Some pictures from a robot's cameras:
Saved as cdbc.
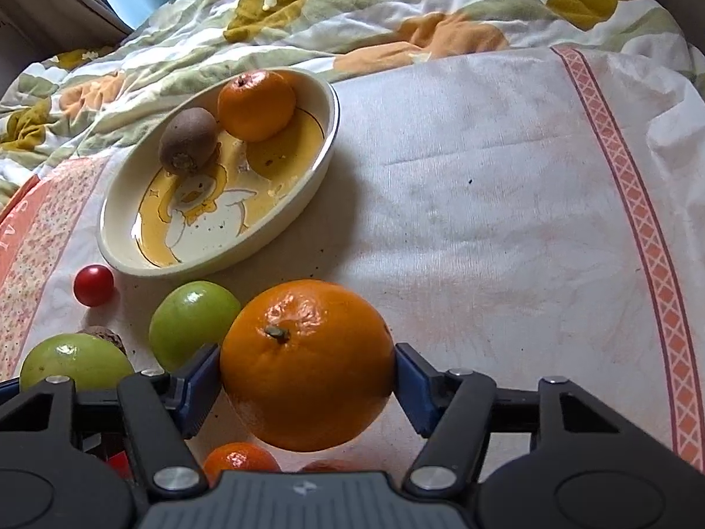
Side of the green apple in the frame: left.
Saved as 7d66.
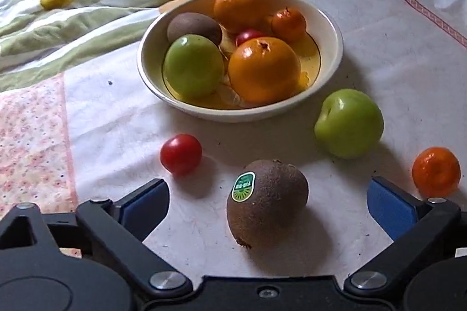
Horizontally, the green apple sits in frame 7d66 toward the right.
